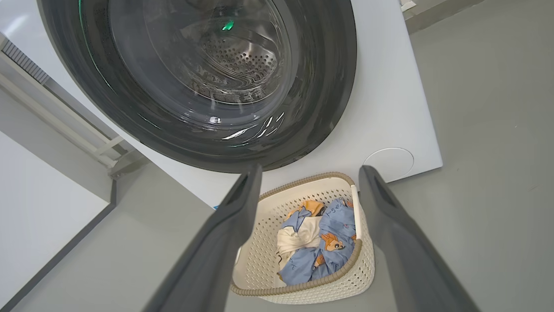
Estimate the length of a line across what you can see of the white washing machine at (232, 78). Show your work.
Actual span ≈ 61.4 cm
Edge pixels: (53, 78), (420, 78)
Span in pixels = 420 - 53 = 367 px
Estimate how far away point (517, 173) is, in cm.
47.2
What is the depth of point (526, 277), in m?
0.362
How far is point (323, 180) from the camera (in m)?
0.536
